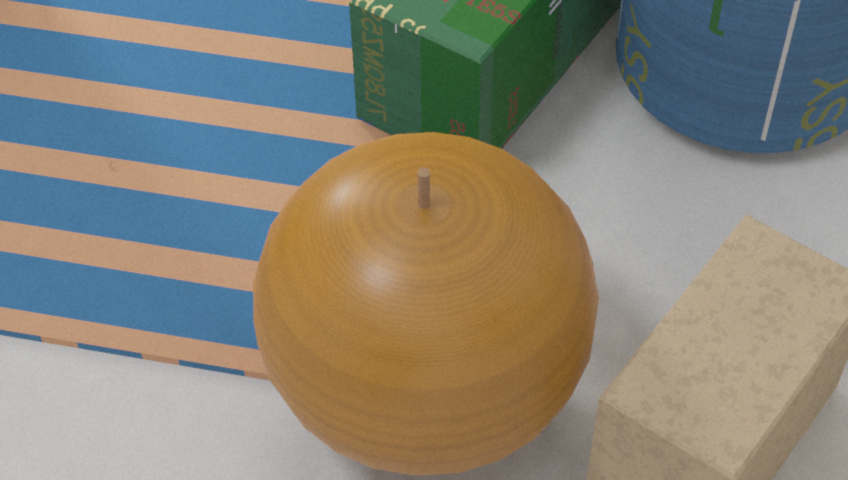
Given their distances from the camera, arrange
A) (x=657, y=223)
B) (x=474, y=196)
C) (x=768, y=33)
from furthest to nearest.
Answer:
(x=657, y=223) > (x=768, y=33) > (x=474, y=196)

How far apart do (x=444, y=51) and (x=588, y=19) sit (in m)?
0.07

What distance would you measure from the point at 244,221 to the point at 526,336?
116mm

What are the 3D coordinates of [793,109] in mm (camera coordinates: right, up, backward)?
(95, 34, -400)

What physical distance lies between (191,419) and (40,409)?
37mm

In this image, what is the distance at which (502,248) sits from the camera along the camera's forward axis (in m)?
0.32

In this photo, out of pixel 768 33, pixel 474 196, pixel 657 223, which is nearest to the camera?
pixel 474 196

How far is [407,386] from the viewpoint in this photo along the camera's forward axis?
1.022 feet

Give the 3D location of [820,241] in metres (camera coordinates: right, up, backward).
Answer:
(0.103, 0.000, -0.403)

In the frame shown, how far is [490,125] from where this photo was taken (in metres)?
0.40

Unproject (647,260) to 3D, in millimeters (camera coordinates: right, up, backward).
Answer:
(57, -5, -400)

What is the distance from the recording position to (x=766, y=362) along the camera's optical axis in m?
0.33

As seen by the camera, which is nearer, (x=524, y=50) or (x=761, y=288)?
(x=761, y=288)

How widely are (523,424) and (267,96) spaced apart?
0.15 metres

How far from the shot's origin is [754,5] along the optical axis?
0.37m

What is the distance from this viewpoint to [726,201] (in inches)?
16.19

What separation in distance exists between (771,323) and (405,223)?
0.274 feet

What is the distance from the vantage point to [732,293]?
339 mm

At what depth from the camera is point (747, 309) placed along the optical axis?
1.104 ft

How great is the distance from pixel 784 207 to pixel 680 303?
3.35 inches

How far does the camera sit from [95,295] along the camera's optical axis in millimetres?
391

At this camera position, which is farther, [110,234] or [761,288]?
[110,234]

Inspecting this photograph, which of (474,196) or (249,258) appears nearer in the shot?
(474,196)
